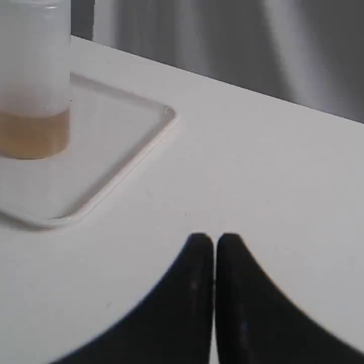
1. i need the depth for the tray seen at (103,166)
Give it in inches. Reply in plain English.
The camera is separated from the tray seen at (103,166) by 18.0in.
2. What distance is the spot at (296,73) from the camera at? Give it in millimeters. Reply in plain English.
The camera is separated from the spot at (296,73) by 1115mm.
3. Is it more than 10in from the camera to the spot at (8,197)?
yes
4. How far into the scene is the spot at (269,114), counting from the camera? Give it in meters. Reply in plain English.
In this image, the depth of the spot at (269,114) is roughly 0.626m.
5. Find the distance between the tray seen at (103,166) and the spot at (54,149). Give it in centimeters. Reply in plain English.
The 3D distance between the tray seen at (103,166) and the spot at (54,149) comes to 4.9cm.
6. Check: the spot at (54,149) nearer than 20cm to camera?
no
